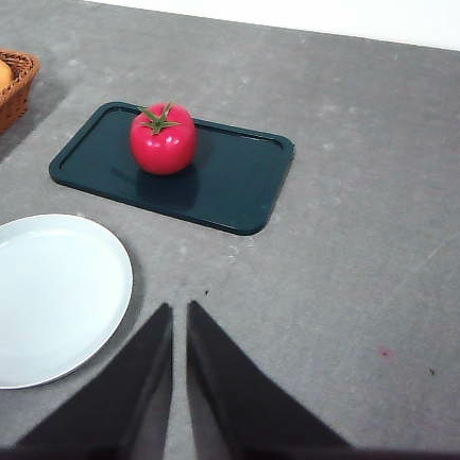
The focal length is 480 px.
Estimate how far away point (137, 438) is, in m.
0.074
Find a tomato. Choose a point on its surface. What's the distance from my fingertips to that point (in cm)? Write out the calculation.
Where the fingertips would meet: at (181, 318), depth ~ 12.3 cm
Tomato: at (163, 139), depth ~ 51.3 cm
Ahead = object depth - fingertip depth = 51.3 - 12.3 = 39.0 cm
Right of the fingertips ~ -1.6 cm
Down from the fingertips ~ -9.8 cm
Straight-line distance = sqrt(ahead**2 + right**2 + down**2) = sqrt(39.0**2 + (-1.6)**2 + (-9.8)**2) = 40.2 cm
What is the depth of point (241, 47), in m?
0.754
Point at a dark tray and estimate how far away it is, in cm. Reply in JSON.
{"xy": [249, 190], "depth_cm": 53.3}
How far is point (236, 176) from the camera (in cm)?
54.9
